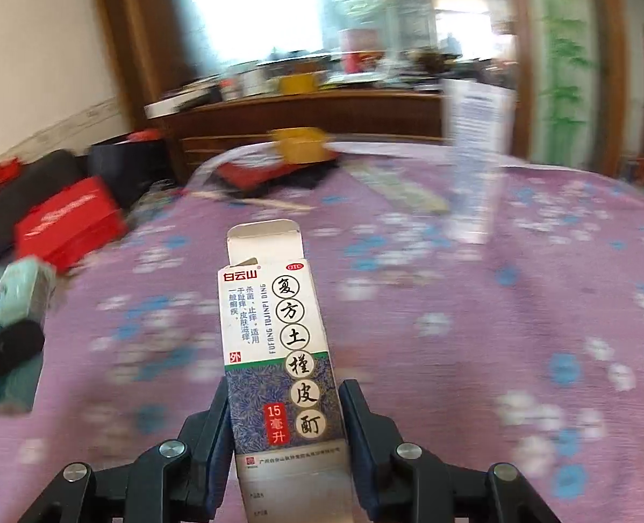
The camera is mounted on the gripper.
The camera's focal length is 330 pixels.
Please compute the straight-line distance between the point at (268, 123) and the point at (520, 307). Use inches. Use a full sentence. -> Measured in 3D, the distance from the point at (268, 123) to the point at (520, 307) is 32.5in.
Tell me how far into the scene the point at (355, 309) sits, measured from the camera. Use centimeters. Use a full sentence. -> Seen from the camera, the point at (355, 309) lies at a depth of 25.2cm.
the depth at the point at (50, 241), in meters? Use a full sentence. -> The point at (50, 241) has a depth from the camera of 0.715m.
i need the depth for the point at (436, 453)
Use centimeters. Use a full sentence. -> Looking through the camera, the point at (436, 453) is about 15.2cm away.
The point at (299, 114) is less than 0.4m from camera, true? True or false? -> False
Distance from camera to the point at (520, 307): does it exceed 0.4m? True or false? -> False
